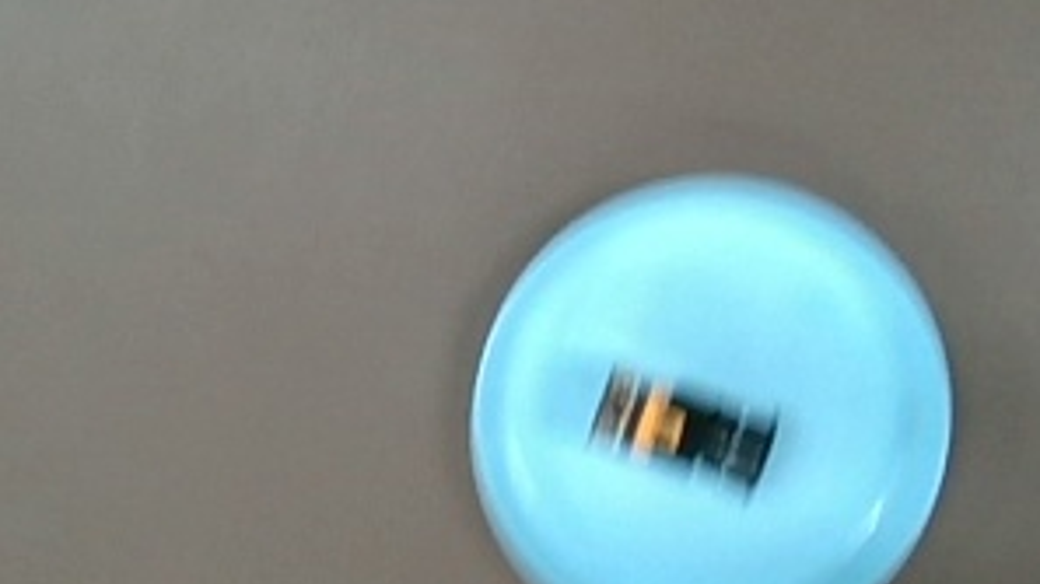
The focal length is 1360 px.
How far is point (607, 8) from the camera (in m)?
0.537
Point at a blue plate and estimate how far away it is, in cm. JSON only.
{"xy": [726, 288], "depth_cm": 53.5}
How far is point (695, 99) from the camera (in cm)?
53.9
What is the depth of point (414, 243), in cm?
55.0
